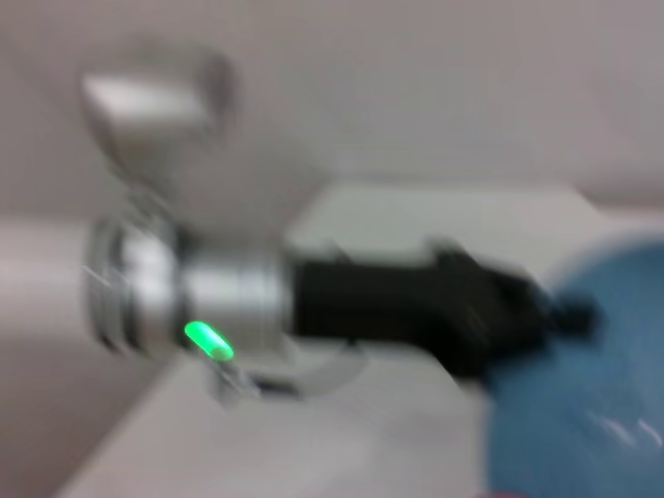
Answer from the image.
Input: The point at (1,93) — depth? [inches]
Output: It's about 33.9 in away.
